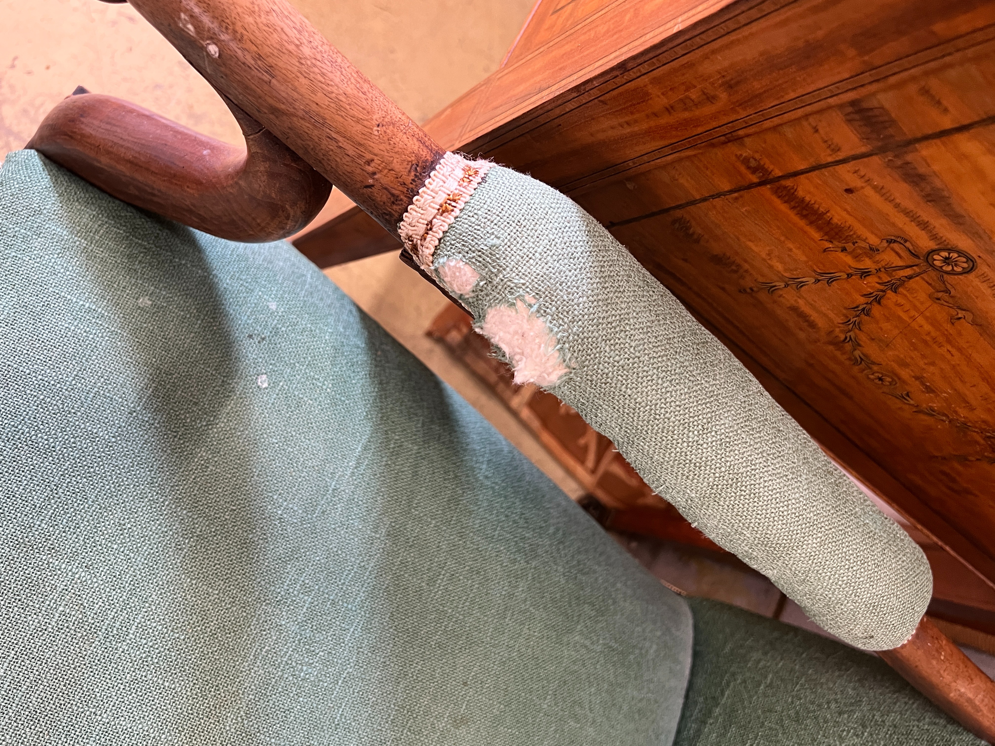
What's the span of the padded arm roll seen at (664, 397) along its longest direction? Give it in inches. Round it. 9in
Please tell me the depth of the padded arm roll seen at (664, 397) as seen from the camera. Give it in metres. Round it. 0.28m
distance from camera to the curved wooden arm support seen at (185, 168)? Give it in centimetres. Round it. 33cm
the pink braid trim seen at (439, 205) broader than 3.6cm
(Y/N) N
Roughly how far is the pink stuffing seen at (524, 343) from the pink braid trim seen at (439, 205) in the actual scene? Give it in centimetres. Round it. 6cm
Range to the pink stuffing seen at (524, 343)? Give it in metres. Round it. 0.28m
